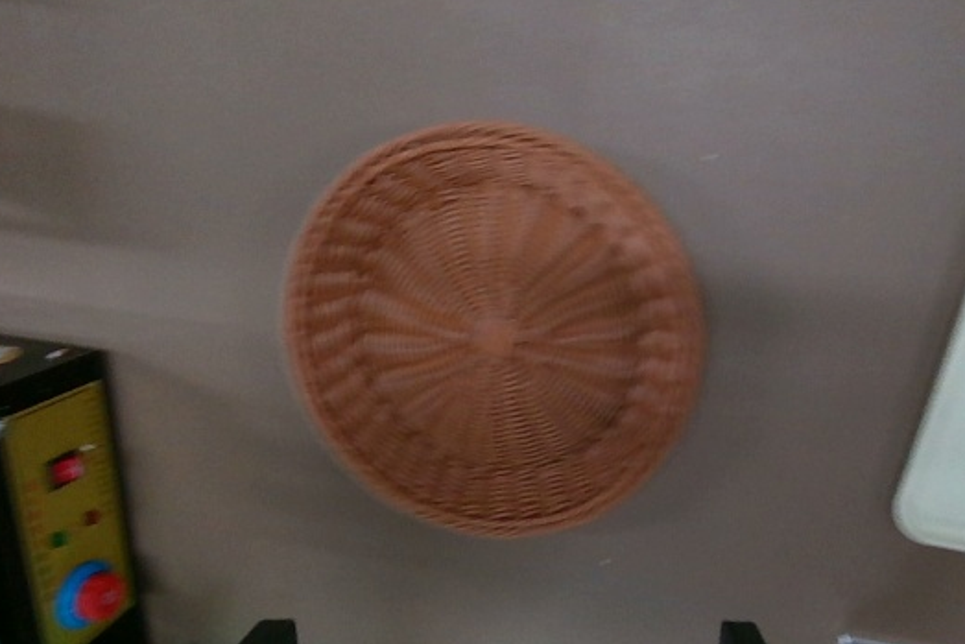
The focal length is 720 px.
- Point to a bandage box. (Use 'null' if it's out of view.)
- null
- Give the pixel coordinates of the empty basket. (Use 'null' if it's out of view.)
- (493,329)
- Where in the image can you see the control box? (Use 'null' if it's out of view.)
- (65,524)
